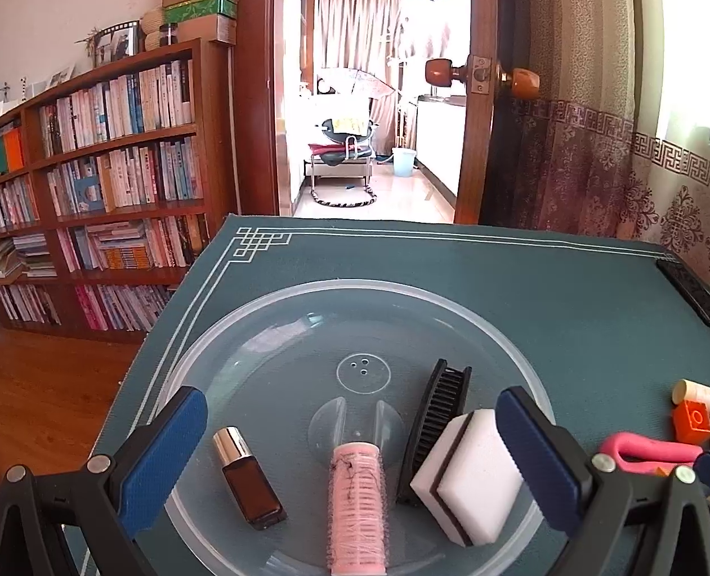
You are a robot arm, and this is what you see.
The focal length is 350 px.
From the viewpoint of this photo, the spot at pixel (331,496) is 0.146 metres away.
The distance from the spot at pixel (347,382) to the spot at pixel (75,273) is 1.463 metres.
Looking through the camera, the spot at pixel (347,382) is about 0.226 metres away.
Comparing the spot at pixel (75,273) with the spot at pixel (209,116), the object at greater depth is the spot at pixel (75,273).
